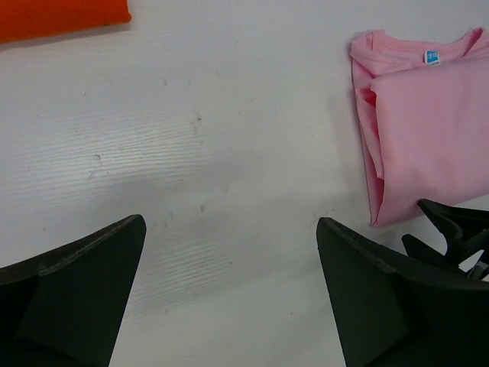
In an unaltered print of this photo, which half, right or left, should you tell a friend to check for the part of the pink t-shirt at (423, 114)?
right
Does the left half of the photo contain more or less of the cloth at (26, 19) than the right half?
more
